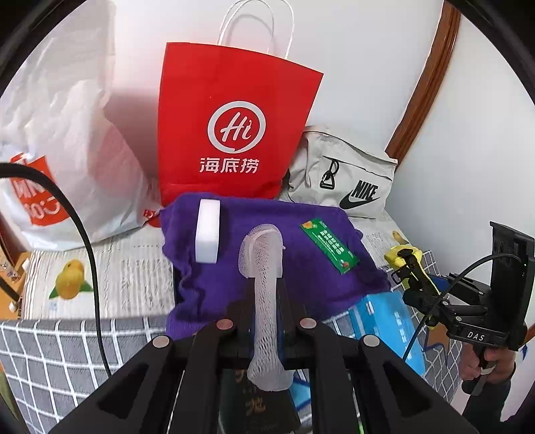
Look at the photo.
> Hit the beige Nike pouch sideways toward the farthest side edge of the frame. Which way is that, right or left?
left
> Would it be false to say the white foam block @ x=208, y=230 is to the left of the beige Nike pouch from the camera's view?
no
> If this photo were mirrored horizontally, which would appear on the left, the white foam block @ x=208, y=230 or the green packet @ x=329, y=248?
the green packet
